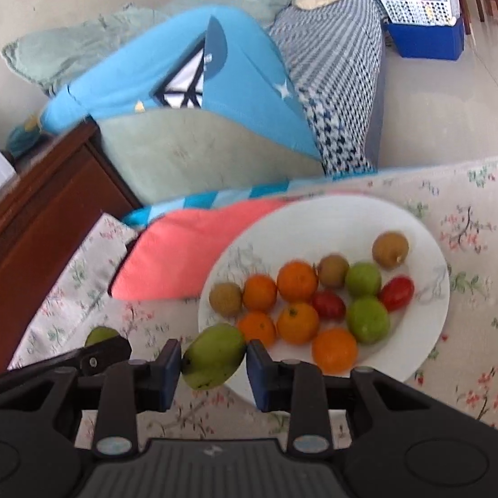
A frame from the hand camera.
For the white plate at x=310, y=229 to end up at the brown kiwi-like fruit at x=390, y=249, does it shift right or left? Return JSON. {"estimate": "right"}
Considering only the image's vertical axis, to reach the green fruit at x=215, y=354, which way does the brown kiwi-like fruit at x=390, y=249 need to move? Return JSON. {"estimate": "down"}
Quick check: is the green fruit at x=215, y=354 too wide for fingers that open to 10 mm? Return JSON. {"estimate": true}
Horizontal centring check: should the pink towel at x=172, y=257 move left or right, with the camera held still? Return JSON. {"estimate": "right"}
